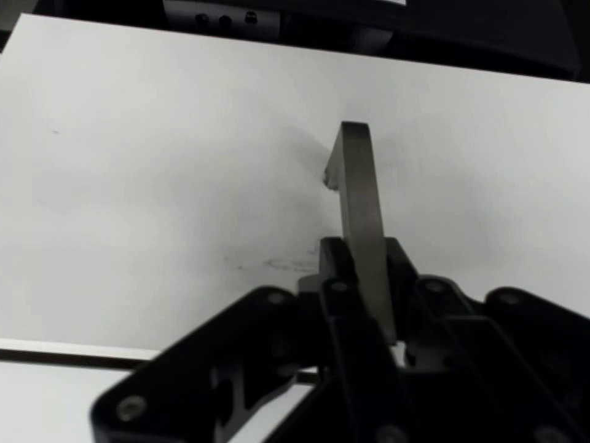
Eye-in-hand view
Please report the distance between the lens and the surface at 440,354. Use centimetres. About 10.6cm.
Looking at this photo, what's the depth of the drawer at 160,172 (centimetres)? About 20.0cm.
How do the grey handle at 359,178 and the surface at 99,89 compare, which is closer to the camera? The grey handle at 359,178.
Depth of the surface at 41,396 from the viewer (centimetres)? About 18.4cm.
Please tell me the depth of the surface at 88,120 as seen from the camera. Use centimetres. About 21.0cm.
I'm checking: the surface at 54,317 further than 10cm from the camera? Yes.
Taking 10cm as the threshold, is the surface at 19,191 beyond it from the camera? Yes.
